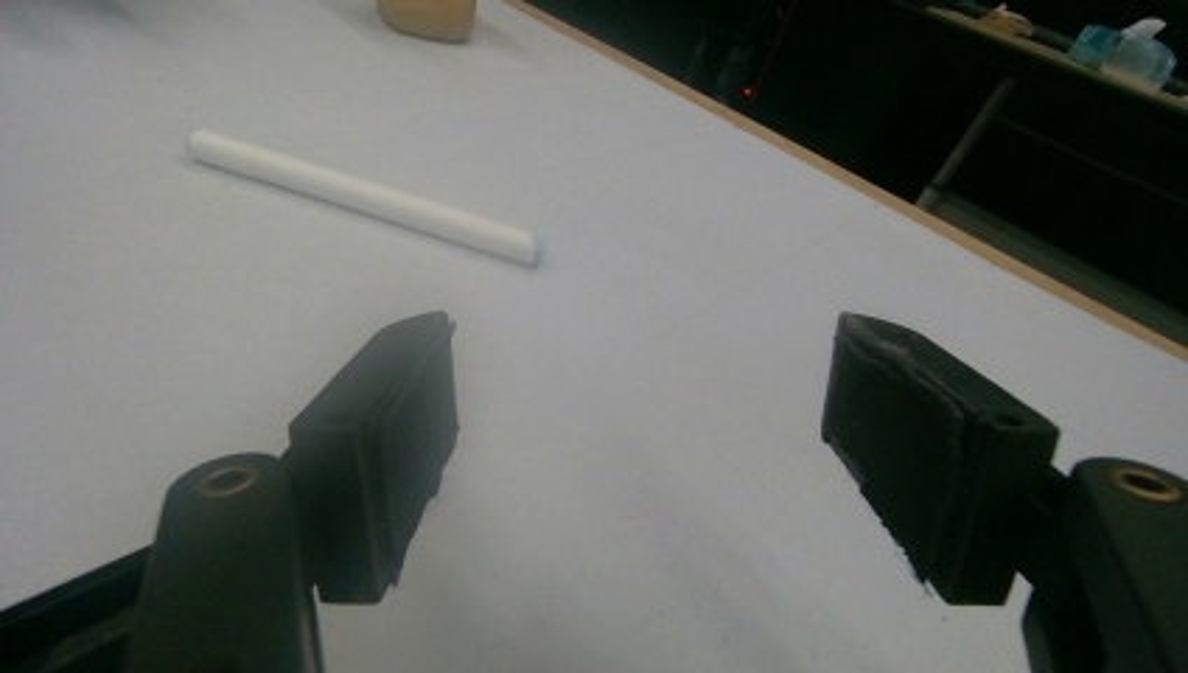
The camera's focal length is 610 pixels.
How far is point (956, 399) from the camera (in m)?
0.07
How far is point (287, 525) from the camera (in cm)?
5.6
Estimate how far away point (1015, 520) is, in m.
0.07
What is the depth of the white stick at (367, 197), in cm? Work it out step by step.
Real span: about 14.4 cm
Edge pixels: (190, 141), (540, 252)
Span in pixels = sqrt((540 - 190)^2 + (252 - 141)^2) = 367 px
Distance from the camera = focal length * real span / span in pixels = 610 * 14.4 / 367 = 23.9 cm
